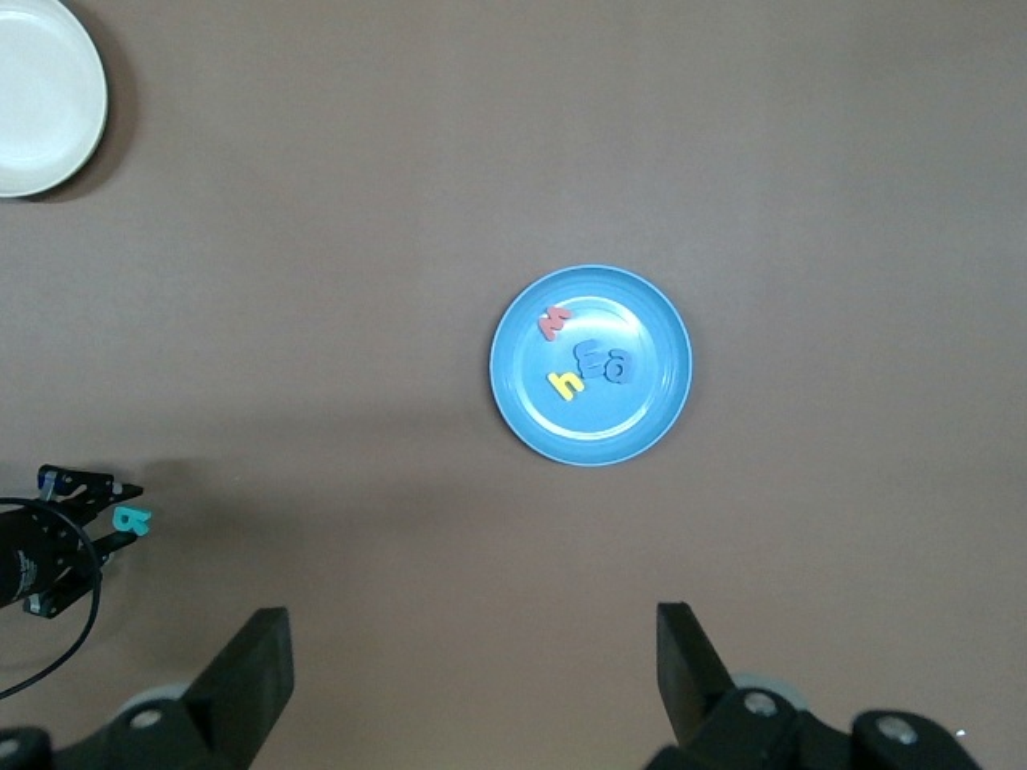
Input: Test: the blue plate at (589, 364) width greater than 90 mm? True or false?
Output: True.
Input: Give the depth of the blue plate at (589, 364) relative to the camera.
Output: ~63 cm.
